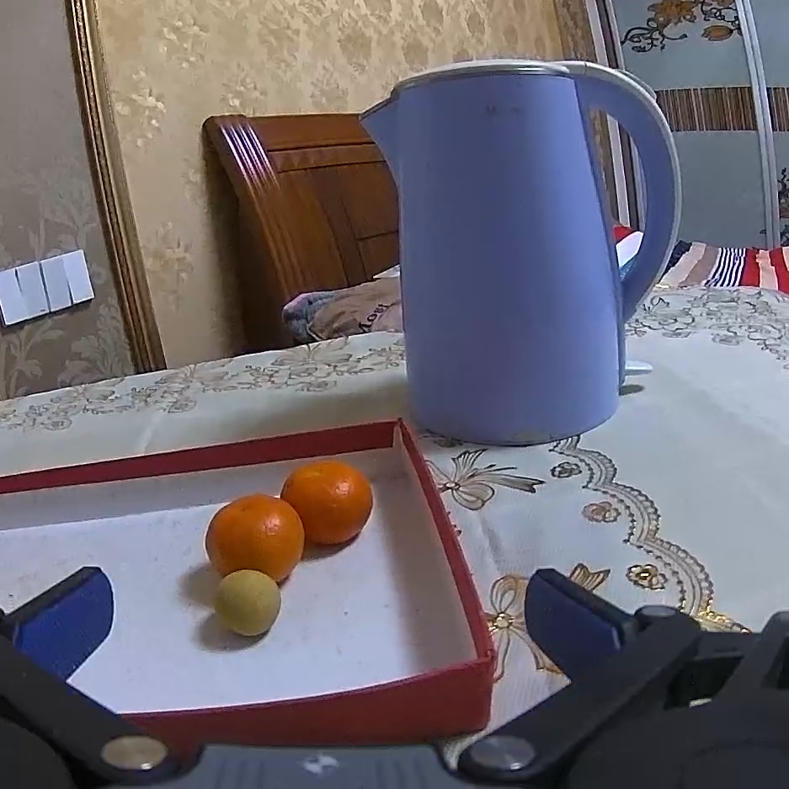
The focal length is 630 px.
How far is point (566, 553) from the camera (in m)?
0.260
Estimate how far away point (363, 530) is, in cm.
30.9
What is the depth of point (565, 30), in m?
2.297
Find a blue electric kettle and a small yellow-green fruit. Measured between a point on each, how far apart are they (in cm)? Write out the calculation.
Blue electric kettle: at (514, 249), depth ≈ 34.7 cm
Small yellow-green fruit: at (248, 603), depth ≈ 23.7 cm
Difference across the image ≈ 22.2 cm
Depth difference = 34.7 − 23.7 = 11.0 cm
Total distance = √(difference across the image² + depth difference²) = √(22.2² + 11.0²) = 24.8 cm
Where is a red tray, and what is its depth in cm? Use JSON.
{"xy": [320, 717], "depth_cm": 17.2}
